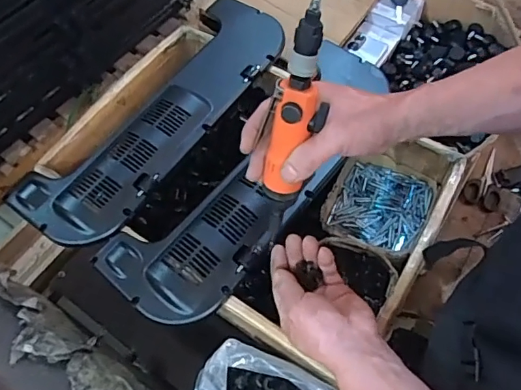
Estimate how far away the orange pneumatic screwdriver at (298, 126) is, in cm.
46.3
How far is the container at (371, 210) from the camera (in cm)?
76.2
